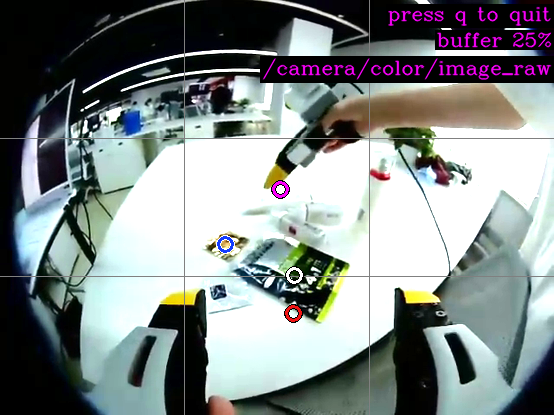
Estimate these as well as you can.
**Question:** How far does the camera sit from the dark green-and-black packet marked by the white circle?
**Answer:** about 26.4 centimeters

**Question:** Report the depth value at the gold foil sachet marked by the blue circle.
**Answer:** about 30.6 centimeters

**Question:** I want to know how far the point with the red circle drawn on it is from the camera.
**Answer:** about 21.4 centimeters

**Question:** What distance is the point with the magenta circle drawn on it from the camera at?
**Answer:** about 49.3 centimeters

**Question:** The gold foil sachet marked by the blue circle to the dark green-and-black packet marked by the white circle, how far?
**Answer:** about 13.5 centimeters

